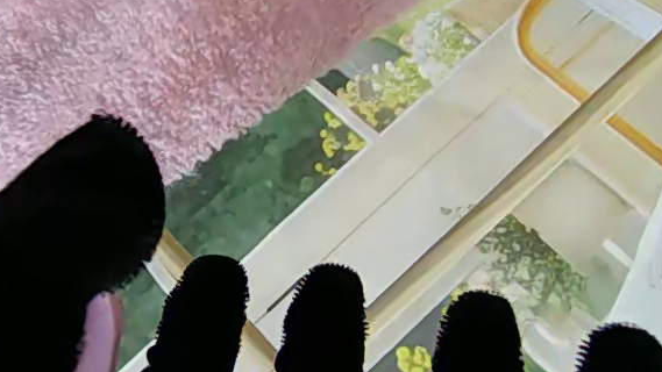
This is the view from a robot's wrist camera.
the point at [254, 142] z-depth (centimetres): 59.8
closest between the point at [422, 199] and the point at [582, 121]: point at [582, 121]
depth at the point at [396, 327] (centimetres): 53.1
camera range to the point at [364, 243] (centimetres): 55.3
